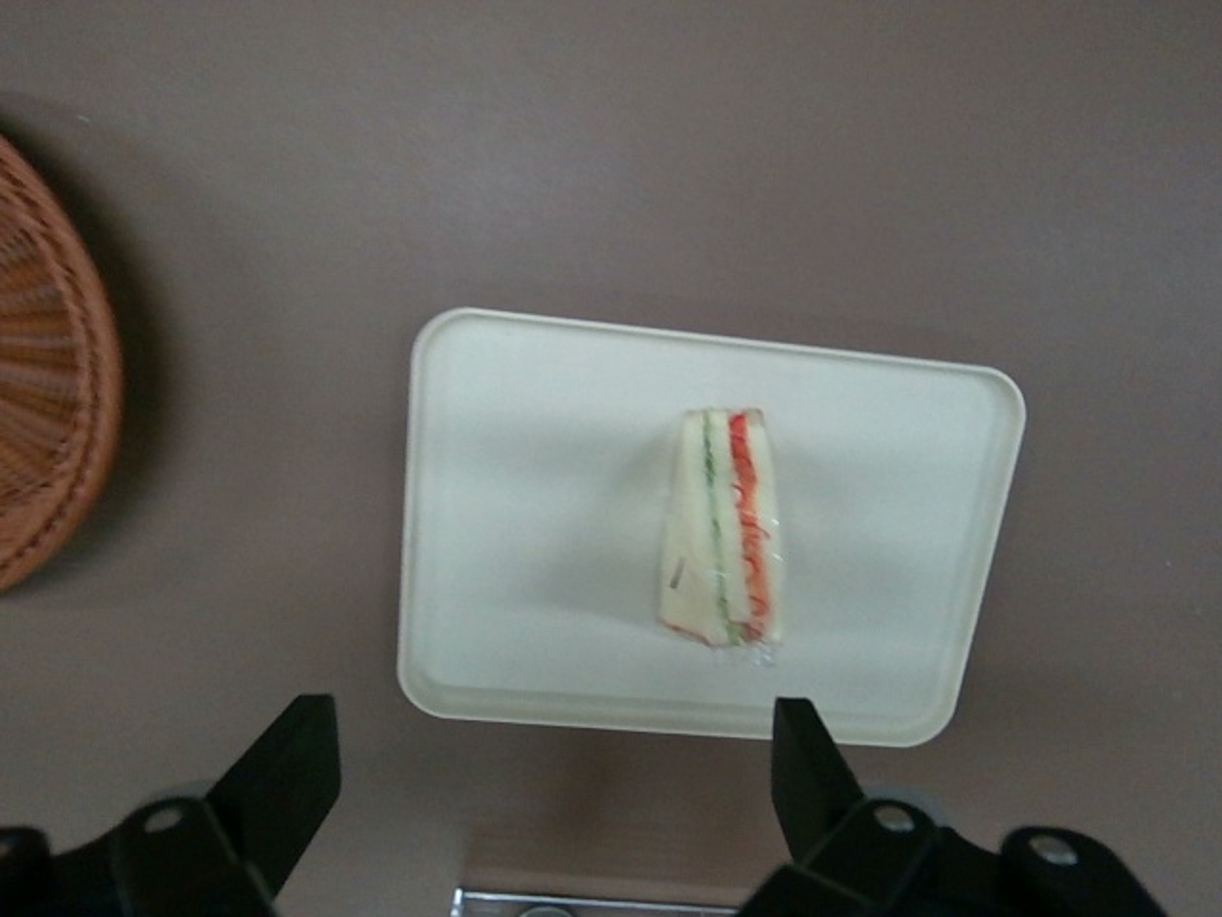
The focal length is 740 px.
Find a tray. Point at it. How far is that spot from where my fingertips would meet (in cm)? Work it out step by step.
Where the fingertips would meet: pixel (561, 706), depth ≈ 16.3 cm
Tray: pixel (535, 495), depth ≈ 46.5 cm
Forward = object depth - fingertip depth = 46.5 - 16.3 = 30.2 cm
Right of the fingertips ≈ -3.8 cm
Down from the fingertips ≈ -3.5 cm
Total distance = sqrt(forward^2 + right^2 + down^2) = sqrt(30.2^2 + (-3.8)^2 + (-3.5)^2) = 30.6 cm
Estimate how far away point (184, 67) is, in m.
0.397
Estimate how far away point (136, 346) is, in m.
0.429
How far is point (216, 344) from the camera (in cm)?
43.2
